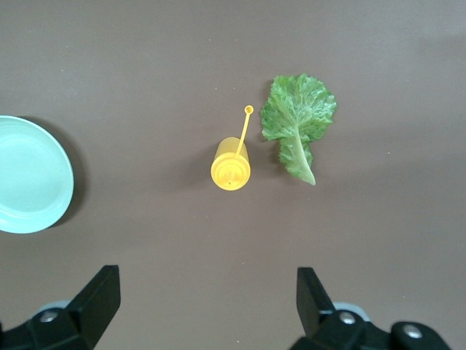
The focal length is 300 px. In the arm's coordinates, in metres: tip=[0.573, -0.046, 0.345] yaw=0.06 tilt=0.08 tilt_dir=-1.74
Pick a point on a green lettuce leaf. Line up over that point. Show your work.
Green lettuce leaf: pixel (299, 108)
Going straight down, the gripper lands at: (223, 183)
Gap right in the image ≈ 0.115 m
Gap up in the image ≈ 0.084 m
Image right, in the arm's axes = (cos(yaw), sin(yaw)) = (cos(0.06), sin(0.06)) = (0.998, 0.060)
Image up, in the arm's axes = (-sin(yaw), cos(yaw)) = (-0.060, 0.998)
Move = gap right * image right + gap up * image up = 0.115 * (0.998, 0.060) + 0.084 * (-0.060, 0.998) = (0.110, 0.091) m
Target = tip + move = (0.573, -0.046) + (0.110, 0.091) = (0.683, 0.045) m
Length of the move = sqrt(0.110^2 + 0.091^2) = 0.143 m
Lined up already (within 0.02 m)? 0.143 >= 0.02, so no
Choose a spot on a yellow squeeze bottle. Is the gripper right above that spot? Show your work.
Yellow squeeze bottle: pixel (231, 164)
Going straight down, the gripper lands at: (223, 183)
Gap right in the image ≈ 0.010 m
Gap up in the image ≈ 0.022 m
Image right, in the arm's axes = (cos(yaw), sin(yaw)) = (cos(0.06), sin(0.06)) = (0.998, 0.060)
Image up, in the arm's axes = (-sin(yaw), cos(yaw)) = (-0.060, 0.998)
Move = gap right * image right + gap up * image up = 0.010 * (0.998, 0.060) + 0.022 * (-0.060, 0.998) = (0.009, 0.023) m
Target = tip + move = (0.573, -0.046) + (0.009, 0.023) = (0.582, -0.023) m
Length of the move = sqrt(0.009^2 + 0.023^2) = 0.025 m
Lined up (within 0.02 m)? 0.025 >= 0.02, so no
